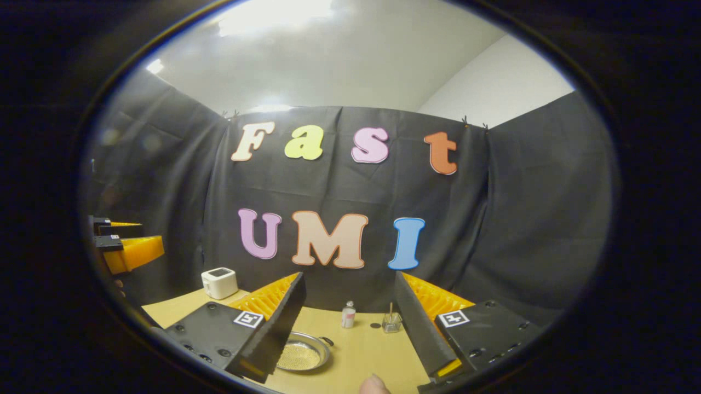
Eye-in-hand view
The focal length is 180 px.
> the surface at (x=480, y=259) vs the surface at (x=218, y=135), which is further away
the surface at (x=218, y=135)
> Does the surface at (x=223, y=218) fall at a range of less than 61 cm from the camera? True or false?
false
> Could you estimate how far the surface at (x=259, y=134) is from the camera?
about 100.3 cm
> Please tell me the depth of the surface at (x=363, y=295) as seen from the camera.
about 82.7 cm
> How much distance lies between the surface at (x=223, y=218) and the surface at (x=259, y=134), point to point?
about 67.6 cm
